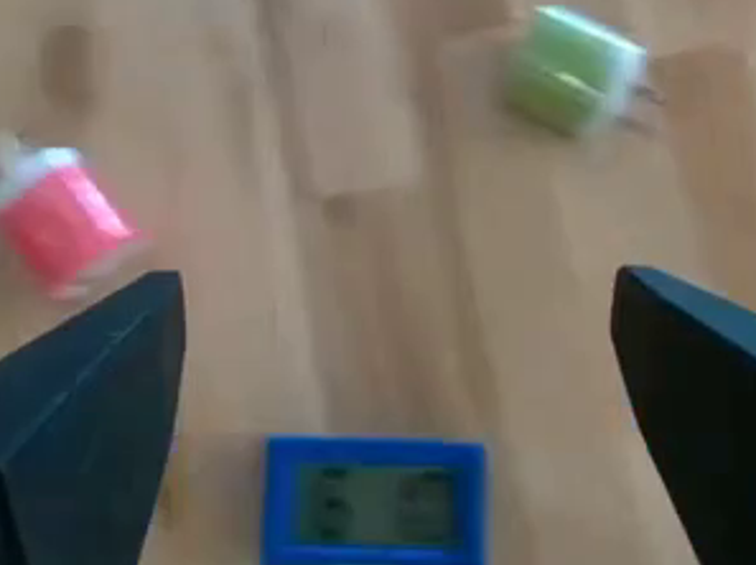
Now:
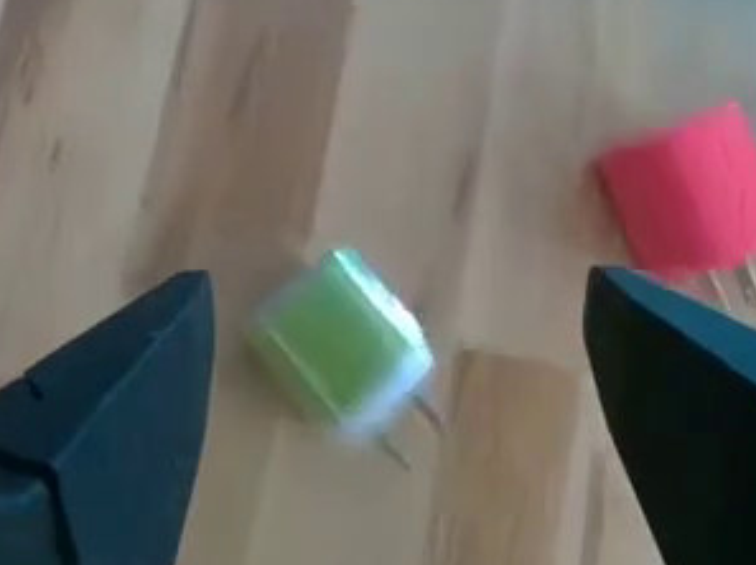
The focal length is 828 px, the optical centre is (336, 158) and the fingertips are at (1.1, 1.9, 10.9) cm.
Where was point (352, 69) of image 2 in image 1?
out of view
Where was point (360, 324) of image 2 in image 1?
[580, 47]
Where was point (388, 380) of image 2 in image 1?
[616, 77]
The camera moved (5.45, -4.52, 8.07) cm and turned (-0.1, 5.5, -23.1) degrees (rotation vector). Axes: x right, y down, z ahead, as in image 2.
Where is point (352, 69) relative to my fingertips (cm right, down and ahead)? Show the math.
Same point in image 1: out of view, so can't triangulate
Estimated depth ≈ 22.4 cm
Right of the camera = (x - centre x) × depth / focal length = (352 - 336) × 22.4 / 828 = 0.4 cm
Down from the camera = (y - centre y) × depth / focal length = (69 - 158) × 22.4 / 828 = -2.4 cm
Offset = (right, down, depth) - fingertips = (0.4, -2.4, 22.4) - (1.1, 1.9, 10.9) = (-0.7, -4.3, 11.5) cm
Between the fingers? no
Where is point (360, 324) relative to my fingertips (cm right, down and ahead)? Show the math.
Same point in image 1: (580, 47)
Lens distortion: small
With the camera's turn undone = (580, 47) rotated by (0.1, -5.5, 23.1) degrees = (521, 135)
Disparity in y = 135 - 324 = -189 px
Pixels from centre = 135 - 158 = -23 px
Depth = (focal length × move down - pixels from centre × move ahead) / disparity = (828 × (-4.52) - (-23) × 8.07) / (-189) = (-3742.56 - (-185.61)) / (-189) = -3556.95 / (-189) = 18.8 cm
Right of the camera = (x - centre x) × depth / focal length = (360 - 336) × 18.8 / 828 = 0.5 cm
Down from the camera = (y - centre y) × depth / focal length = (324 - 158) × 18.8 / 828 = 3.8 cm
Offset = (right, down, depth) - fingertips = (0.5, 3.8, 18.8) - (1.1, 1.9, 10.9) = (-0.6, 1.9, 7.9) cm
Between the fingers? no
